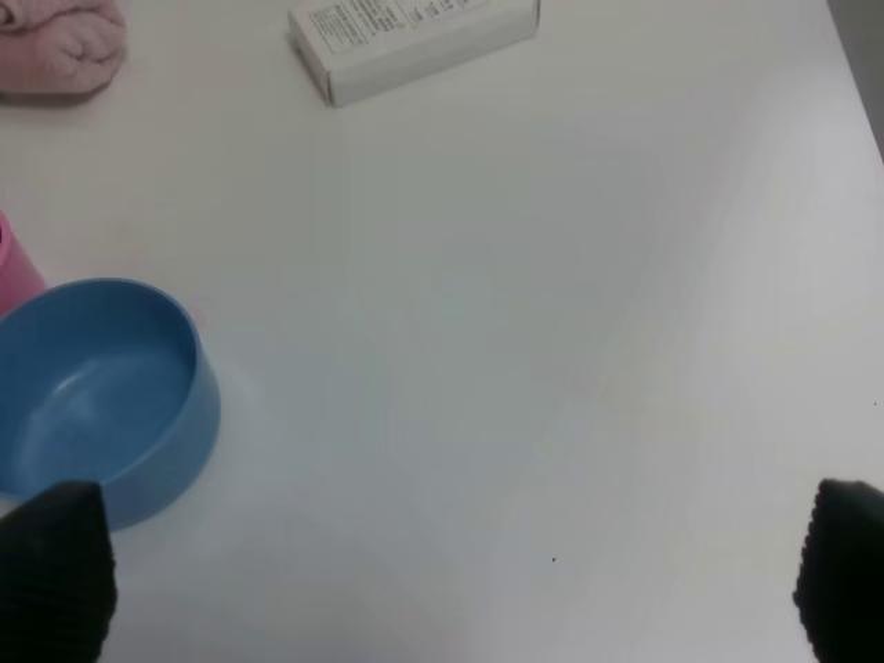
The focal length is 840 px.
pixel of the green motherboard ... can't see any green motherboard
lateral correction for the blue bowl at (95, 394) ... left
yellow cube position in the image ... no yellow cube in view
